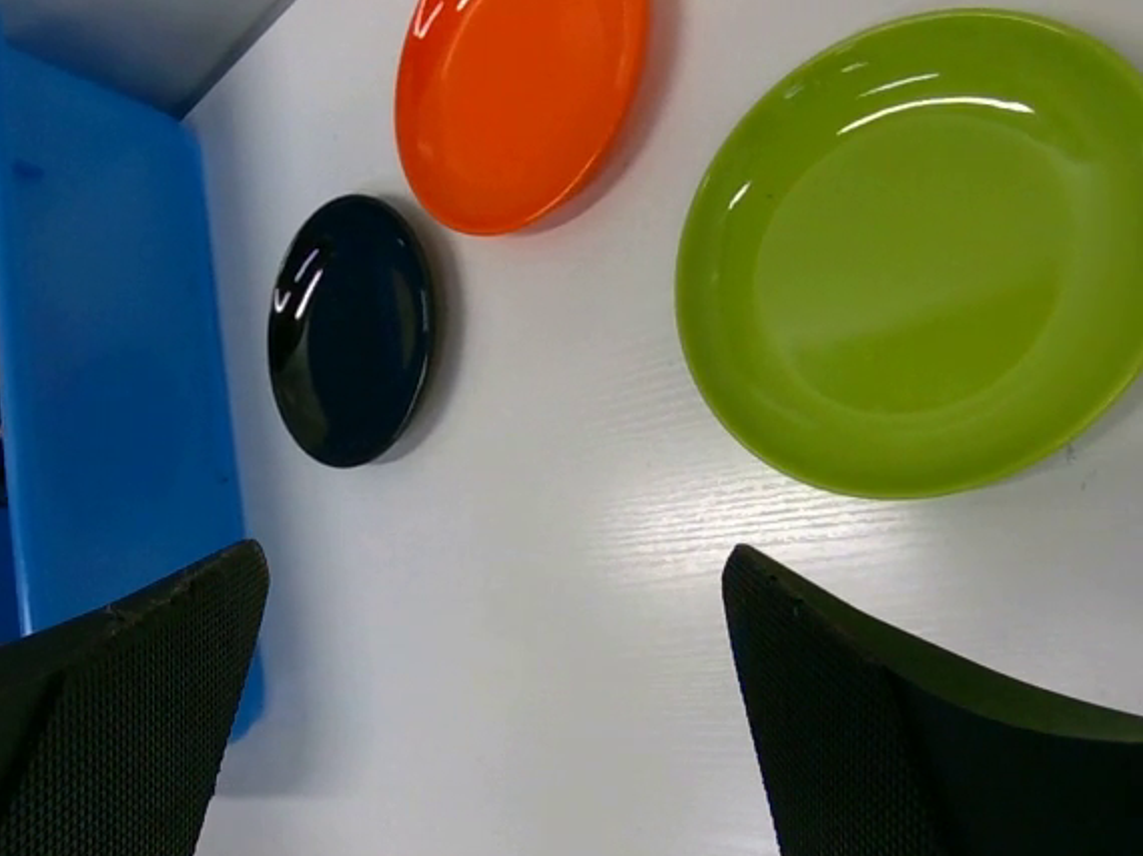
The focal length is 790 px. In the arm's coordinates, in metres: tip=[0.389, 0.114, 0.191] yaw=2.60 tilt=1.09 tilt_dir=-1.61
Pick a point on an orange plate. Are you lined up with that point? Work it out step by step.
Orange plate: pixel (516, 73)
Where the gripper would land if lowered vertically: (844, 521)
Gap right in the image: about -0.142 m
Gap up in the image: about 0.202 m
Image right, in the arm's axes = (cos(yaw), sin(yaw)) = (cos(2.60), sin(2.60)) = (-0.857, 0.516)
Image up, in the arm's axes = (-sin(yaw), cos(yaw)) = (-0.516, -0.857)
Move = gap right * image right + gap up * image up = -0.142 * (-0.857, 0.516) + 0.202 * (-0.516, -0.857) = (0.017, -0.246) m
Goal = tip + move = (0.389, 0.114) + (0.017, -0.246) = (0.406, -0.132) m
Length of the move = sqrt(0.017^2 + (-0.246)^2) = 0.247 m
Lined up (within 0.02 m)? 0.247 >= 0.02, so no
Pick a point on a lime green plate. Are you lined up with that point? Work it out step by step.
Lime green plate: pixel (913, 275)
Where the gripper would land if lowered vertically: (844, 521)
Gap right in the image: about 0.026 m
Gap up in the image: about 0.081 m
Image right, in the arm's axes = (cos(yaw), sin(yaw)) = (cos(2.60), sin(2.60)) = (-0.857, 0.516)
Image up, in the arm's axes = (-sin(yaw), cos(yaw)) = (-0.516, -0.857)
Move = gap right * image right + gap up * image up = 0.026 * (-0.857, 0.516) + 0.081 * (-0.516, -0.857) = (-0.064, -0.056) m
Goal = tip + move = (0.389, 0.114) + (-0.064, -0.056) = (0.325, 0.058) m
Length of the move = sqrt((-0.064)^2 + (-0.056)^2) = 0.085 m
Lined up (within 0.02 m)? 0.085 >= 0.02, so no
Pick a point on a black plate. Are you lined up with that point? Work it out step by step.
Black plate: pixel (351, 319)
Where the gripper would land if lowered vertically: (844, 521)
Gap right in the image: about -0.266 m
Gap up in the image: about 0.103 m
Image right, in the arm's axes = (cos(yaw), sin(yaw)) = (cos(2.60), sin(2.60)) = (-0.857, 0.516)
Image up, in the arm's axes = (-sin(yaw), cos(yaw)) = (-0.516, -0.857)
Move = gap right * image right + gap up * image up = -0.266 * (-0.857, 0.516) + 0.103 * (-0.516, -0.857) = (0.175, -0.226) m
Goal = tip + move = (0.389, 0.114) + (0.175, -0.226) = (0.564, -0.112) m
Length of the move = sqrt(0.175^2 + (-0.226)^2) = 0.286 m
Lined up (within 0.02 m)? 0.286 >= 0.02, so no
